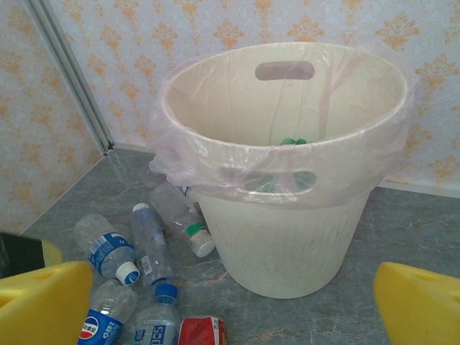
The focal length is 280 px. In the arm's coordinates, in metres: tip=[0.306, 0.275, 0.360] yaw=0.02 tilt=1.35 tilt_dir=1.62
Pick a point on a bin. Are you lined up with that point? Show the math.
Bin: pixel (288, 237)
Going straight down, the gripper lands: below the picture
Offset right in the picture ≈ 0.037 m
Offset up in the picture ≈ 0.141 m
Picture right, in the arm's axes = (cos(yaw), sin(yaw)) = (cos(0.02), sin(0.02)) = (1.000, 0.020)
Picture up, in the arm's axes = (-sin(yaw), cos(yaw)) = (-0.020, 1.000)
Move = offset right × picture right + offset up × picture up = 0.037 × (1.000, 0.020) + 0.141 × (-0.020, 1.000) = (0.034, 0.142) m
Goal = tip + move = (0.306, 0.275) + (0.034, 0.142) = (0.340, 0.417) m
Length of the move = √(0.034² + 0.142²) = 0.146 m
Lined up (within 0.02 m)? 0.146 ≥ 0.02, so no
